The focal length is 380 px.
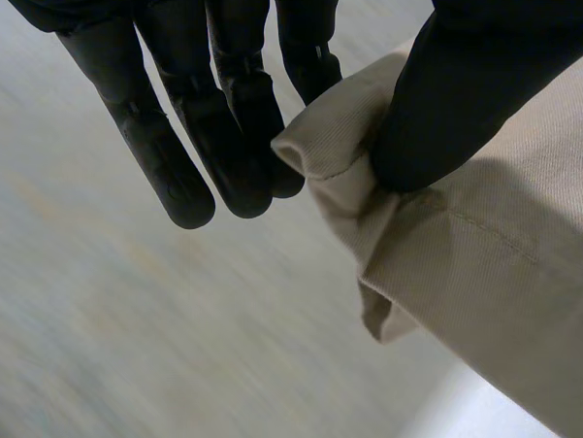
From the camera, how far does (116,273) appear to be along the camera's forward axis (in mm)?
506

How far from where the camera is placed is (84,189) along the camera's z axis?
522mm

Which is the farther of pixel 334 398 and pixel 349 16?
pixel 349 16

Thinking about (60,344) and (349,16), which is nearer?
(60,344)

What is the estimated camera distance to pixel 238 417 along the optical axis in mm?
491

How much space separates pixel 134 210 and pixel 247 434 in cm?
33.4

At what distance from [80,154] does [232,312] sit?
0.30 metres

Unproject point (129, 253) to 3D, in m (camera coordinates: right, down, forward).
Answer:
(-0.218, 0.047, 0.512)

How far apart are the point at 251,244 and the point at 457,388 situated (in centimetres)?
34.6

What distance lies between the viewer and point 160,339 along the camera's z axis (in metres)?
0.50

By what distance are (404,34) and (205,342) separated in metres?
0.57

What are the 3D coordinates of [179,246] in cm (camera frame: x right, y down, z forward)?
(-15.3, 3.7, 52.1)

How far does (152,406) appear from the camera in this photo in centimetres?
48.1

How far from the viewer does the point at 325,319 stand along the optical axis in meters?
0.53

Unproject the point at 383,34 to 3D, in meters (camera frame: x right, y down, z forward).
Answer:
(0.150, -0.300, 0.617)

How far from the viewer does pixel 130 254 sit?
0.51 m

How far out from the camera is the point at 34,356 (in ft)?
1.57

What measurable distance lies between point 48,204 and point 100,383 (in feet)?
0.81

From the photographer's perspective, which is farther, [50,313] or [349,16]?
[349,16]

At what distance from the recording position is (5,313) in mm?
484

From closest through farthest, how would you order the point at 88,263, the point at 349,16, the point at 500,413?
the point at 500,413 < the point at 88,263 < the point at 349,16

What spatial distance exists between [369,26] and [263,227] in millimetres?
373

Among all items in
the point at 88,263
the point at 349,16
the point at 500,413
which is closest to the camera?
the point at 500,413
